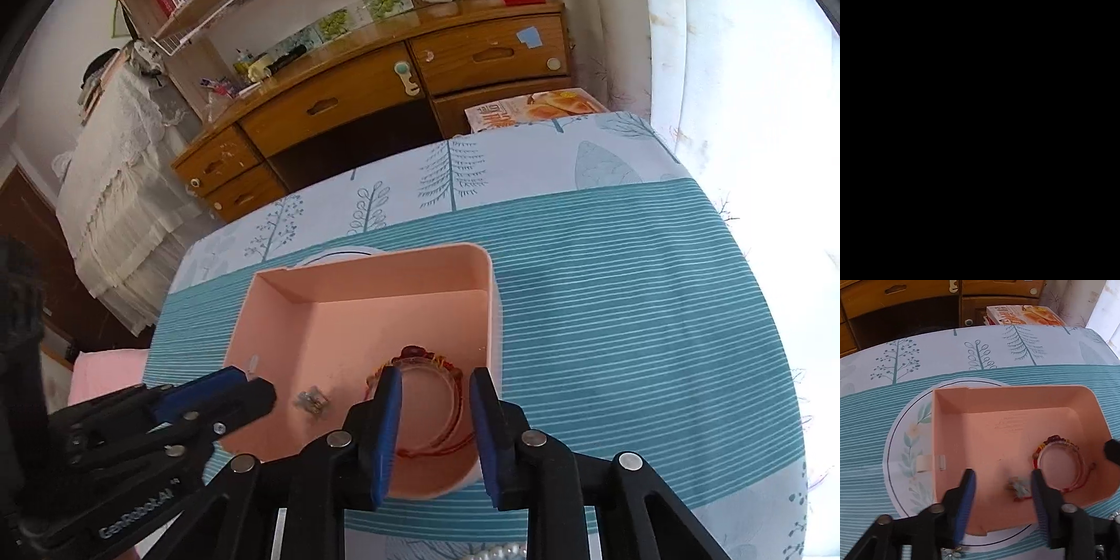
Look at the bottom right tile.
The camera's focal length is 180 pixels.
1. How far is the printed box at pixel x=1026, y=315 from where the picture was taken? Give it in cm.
52 cm
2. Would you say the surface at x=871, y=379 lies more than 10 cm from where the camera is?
yes
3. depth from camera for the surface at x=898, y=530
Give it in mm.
68 mm
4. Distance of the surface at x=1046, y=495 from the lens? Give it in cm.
8 cm
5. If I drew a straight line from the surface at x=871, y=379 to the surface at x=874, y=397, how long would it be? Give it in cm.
4 cm
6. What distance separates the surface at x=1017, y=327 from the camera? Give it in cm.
31 cm
